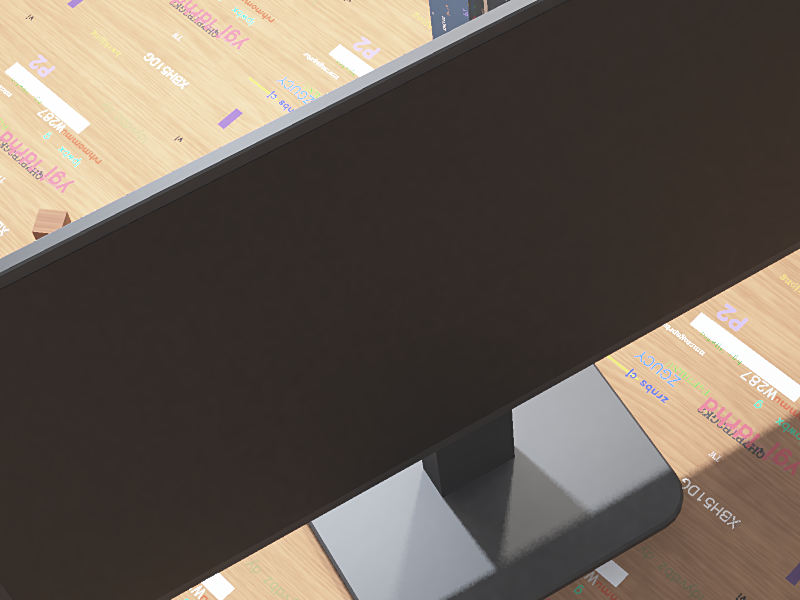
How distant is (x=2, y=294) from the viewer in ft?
2.454

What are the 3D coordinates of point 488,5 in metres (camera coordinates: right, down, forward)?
(0.065, -0.218, 1.331)

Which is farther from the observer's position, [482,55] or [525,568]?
[525,568]

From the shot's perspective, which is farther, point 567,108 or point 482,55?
point 567,108

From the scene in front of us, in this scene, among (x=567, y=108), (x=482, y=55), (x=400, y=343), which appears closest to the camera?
(x=482, y=55)

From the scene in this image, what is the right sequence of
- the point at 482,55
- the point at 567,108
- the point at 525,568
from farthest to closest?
the point at 525,568 → the point at 567,108 → the point at 482,55

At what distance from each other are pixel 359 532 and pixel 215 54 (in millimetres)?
423

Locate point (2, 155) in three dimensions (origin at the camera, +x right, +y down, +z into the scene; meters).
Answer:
(-0.298, -0.108, 1.349)

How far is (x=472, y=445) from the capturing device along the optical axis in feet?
3.699

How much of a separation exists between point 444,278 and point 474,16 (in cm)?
43.7

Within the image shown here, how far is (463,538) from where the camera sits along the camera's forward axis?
1.149 meters

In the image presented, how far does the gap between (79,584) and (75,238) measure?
0.964 ft

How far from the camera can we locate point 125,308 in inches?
31.55

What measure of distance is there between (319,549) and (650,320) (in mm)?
262

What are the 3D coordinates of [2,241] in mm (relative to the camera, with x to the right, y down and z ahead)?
(-289, -43, 1309)

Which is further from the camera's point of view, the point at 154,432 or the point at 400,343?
the point at 400,343

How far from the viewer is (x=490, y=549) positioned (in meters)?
1.144

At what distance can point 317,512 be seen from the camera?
1062mm

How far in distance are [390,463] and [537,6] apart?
0.358m

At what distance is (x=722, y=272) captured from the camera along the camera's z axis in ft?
3.613

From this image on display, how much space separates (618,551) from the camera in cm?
113.8

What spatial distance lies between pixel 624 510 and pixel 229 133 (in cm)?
42.1

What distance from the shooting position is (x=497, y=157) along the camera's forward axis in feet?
2.846
